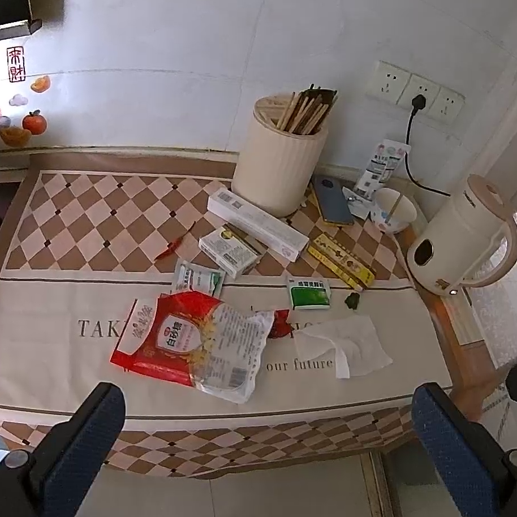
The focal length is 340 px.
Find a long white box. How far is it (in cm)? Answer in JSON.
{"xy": [255, 225], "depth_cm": 60.5}
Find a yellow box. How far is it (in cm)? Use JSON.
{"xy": [340, 258], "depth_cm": 63.1}
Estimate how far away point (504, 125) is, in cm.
61.4
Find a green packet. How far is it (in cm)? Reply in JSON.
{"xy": [309, 292], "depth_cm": 57.5}
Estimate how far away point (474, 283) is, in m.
0.587
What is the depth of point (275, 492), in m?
1.022
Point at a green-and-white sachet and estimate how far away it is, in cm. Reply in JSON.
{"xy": [198, 280], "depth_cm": 53.7}
